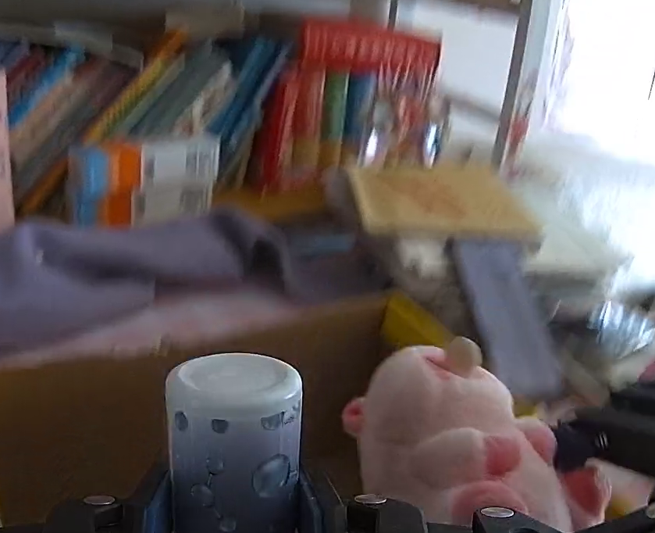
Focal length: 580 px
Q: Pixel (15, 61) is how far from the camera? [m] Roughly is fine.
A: about 0.47 m
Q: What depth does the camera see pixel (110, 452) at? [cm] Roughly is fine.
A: about 28 cm
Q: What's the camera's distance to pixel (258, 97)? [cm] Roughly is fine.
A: about 63 cm
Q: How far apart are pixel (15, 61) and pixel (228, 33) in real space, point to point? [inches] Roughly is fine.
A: about 10 in
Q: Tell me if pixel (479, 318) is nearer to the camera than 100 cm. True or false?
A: true
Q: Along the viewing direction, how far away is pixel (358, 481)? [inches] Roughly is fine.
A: about 14 in
